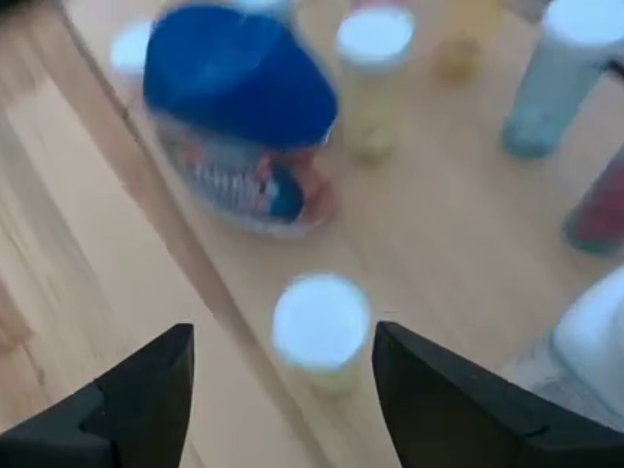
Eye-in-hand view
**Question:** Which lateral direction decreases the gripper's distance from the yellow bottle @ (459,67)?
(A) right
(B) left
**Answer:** A

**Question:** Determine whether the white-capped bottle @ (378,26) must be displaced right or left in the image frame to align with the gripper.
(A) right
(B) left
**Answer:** B

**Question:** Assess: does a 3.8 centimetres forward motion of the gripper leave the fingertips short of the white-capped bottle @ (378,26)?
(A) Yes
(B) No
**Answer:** A

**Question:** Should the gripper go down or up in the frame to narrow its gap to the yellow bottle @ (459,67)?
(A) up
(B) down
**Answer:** A

